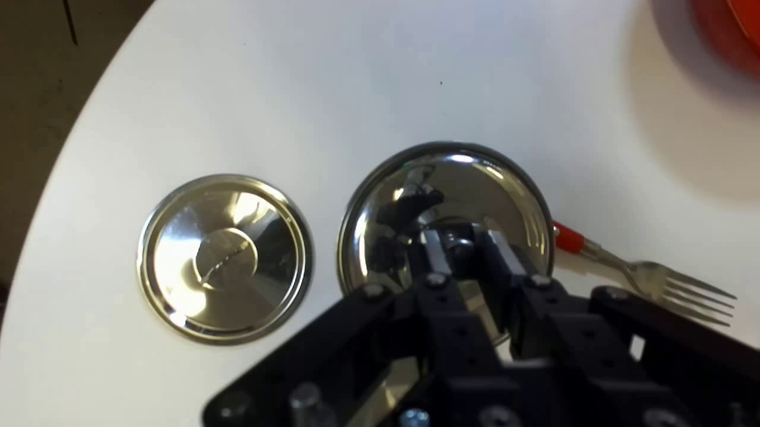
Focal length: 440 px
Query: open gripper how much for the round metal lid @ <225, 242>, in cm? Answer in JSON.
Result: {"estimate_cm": 10.1}
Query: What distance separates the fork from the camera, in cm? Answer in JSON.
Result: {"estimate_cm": 28.2}
